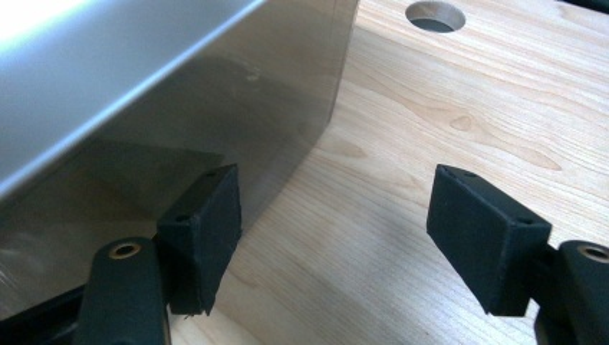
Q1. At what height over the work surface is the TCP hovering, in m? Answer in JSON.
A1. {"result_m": 0.050}

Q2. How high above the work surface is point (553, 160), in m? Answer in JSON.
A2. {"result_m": 0.000}

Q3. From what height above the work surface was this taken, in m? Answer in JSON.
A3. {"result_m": 0.148}

